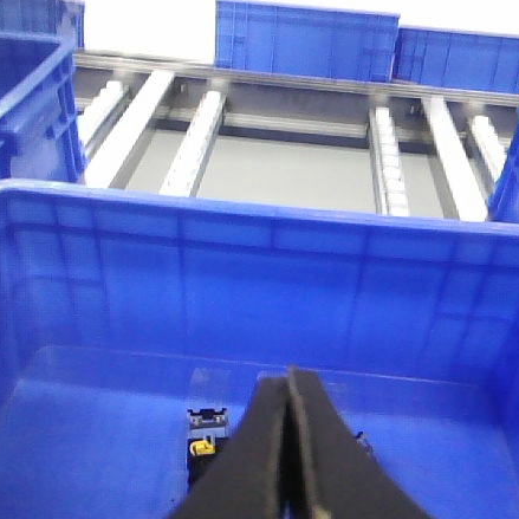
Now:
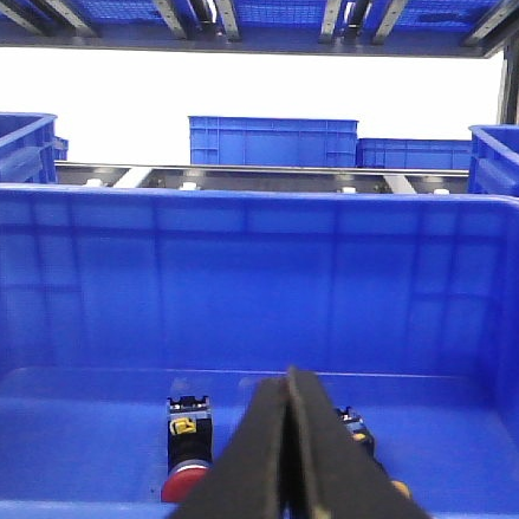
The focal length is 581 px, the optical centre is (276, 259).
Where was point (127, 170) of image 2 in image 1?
[147, 76]
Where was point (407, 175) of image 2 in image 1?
[447, 98]
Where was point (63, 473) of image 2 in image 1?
[91, 473]
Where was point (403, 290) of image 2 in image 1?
[427, 309]
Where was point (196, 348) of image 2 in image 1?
[217, 342]
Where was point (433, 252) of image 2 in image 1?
[463, 278]
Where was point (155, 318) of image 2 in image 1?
[177, 314]
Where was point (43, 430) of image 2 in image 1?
[71, 423]
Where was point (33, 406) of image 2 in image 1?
[61, 393]
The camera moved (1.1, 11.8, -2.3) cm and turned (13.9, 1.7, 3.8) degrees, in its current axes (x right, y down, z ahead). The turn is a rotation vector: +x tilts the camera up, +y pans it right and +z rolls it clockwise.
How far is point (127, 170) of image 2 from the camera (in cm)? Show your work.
In image 1: (147, 76)
Lens distortion: small
Without the rotation = (147, 76) rotated by (-13.9, -1.7, -3.8) degrees = (128, 231)
Shift in y = 231 - 170 = 61 px
Pixels from centre = 231 - 259 = -28 px
Depth = (focal length × move down - pixels from centre × move ahead) / shift = (581 × 11.8 - (-28) × (-2.3)) / 61 = (6855.8 - 64.4) / 61 = 6791.4 / 61 = 111.3 cm
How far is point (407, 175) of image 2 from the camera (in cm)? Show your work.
In image 1: (447, 98)
Lens distortion: small
Without the rotation = (447, 98) rotated by (-13.9, -1.7, -3.8) degrees = (416, 234)
Shift in y = 234 - 175 = 59 px
Pixels from centre = 234 - 259 = -25 px
Depth = (focal length × move down - pixels from centre × move ahead) / shift = (581 × 11.8 - (-25) × (-2.3)) / 59 = (6855.8 - 57.5) / 59 = 6798.3 / 59 = 115.2 cm
